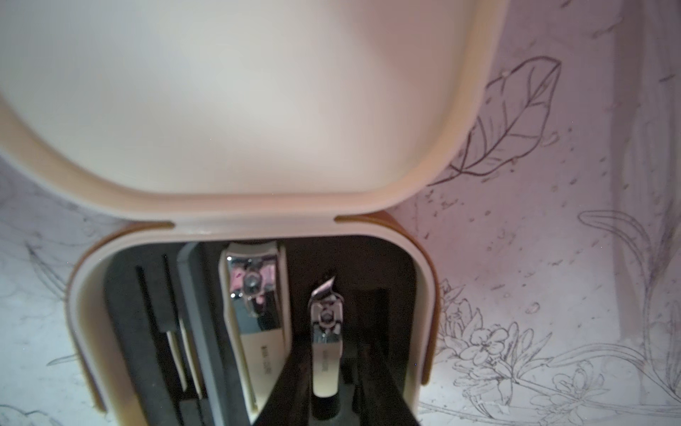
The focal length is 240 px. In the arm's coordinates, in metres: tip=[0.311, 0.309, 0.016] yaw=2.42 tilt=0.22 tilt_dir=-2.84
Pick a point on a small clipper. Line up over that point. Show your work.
Small clipper: pixel (326, 325)
Going straight down, the gripper lands at: (336, 344)
Gap right in the picture ≈ -0.005 m
Gap up in the picture ≈ 0.017 m
Picture right, in the arm's axes = (cos(yaw), sin(yaw)) = (cos(2.42), sin(2.42)) = (-0.751, 0.661)
Picture up, in the arm's axes = (-sin(yaw), cos(yaw)) = (-0.661, -0.751)
Move = gap right · picture right + gap up · picture up = -0.005 · (-0.751, 0.661) + 0.017 · (-0.661, -0.751) = (-0.007, -0.016) m
Goal = tip + move = (0.311, 0.309) + (-0.007, -0.016) = (0.304, 0.293) m
Length of the move = √((-0.007)² + (-0.016)²) = 0.017 m
Lined up before the move (within 0.02 m)? 0.017 < 0.02, so yes
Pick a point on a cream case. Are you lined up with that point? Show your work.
Cream case: pixel (79, 313)
Going straight down, the gripper lands at: (336, 344)
Gap right in the picture ≈ -0.072 m
Gap up in the picture ≈ 0.031 m
Picture right, in the arm's axes = (cos(yaw), sin(yaw)) = (cos(2.42), sin(2.42)) = (-0.751, 0.661)
Picture up, in the arm's axes = (-sin(yaw), cos(yaw)) = (-0.661, -0.751)
Move = gap right · picture right + gap up · picture up = -0.072 · (-0.751, 0.661) + 0.031 · (-0.661, -0.751) = (0.034, -0.071) m
Goal = tip + move = (0.311, 0.309) + (0.034, -0.071) = (0.345, 0.238) m
Length of the move = √(0.034² + (-0.071)²) = 0.079 m
Lined up (within 0.02 m)? 0.079 ≥ 0.02, so no
